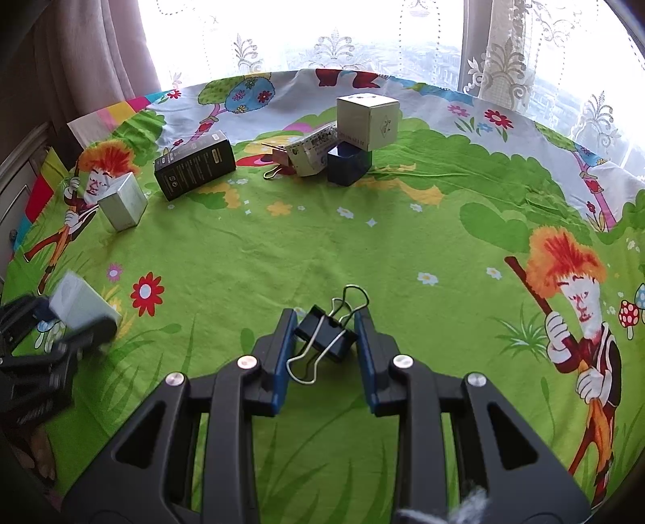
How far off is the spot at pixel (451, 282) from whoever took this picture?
Approximately 139 millimeters
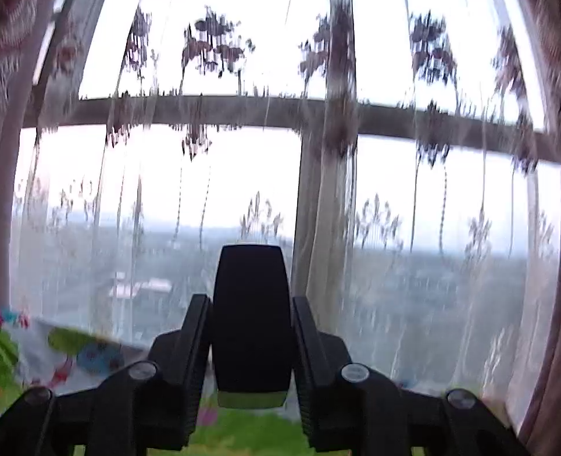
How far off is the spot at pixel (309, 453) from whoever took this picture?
Approximately 436 millimeters
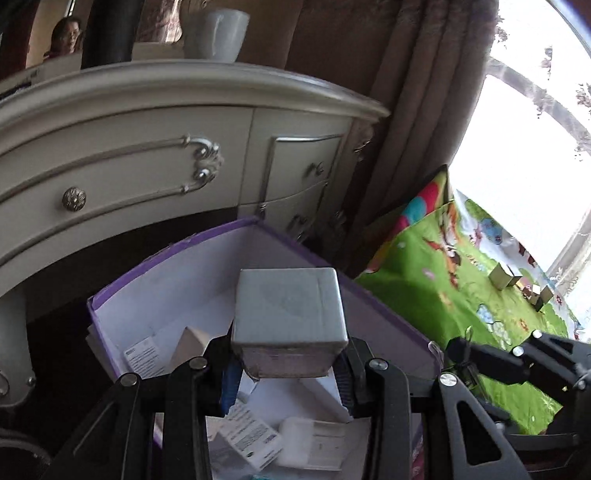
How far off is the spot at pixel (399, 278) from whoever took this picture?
Approximately 276 millimeters
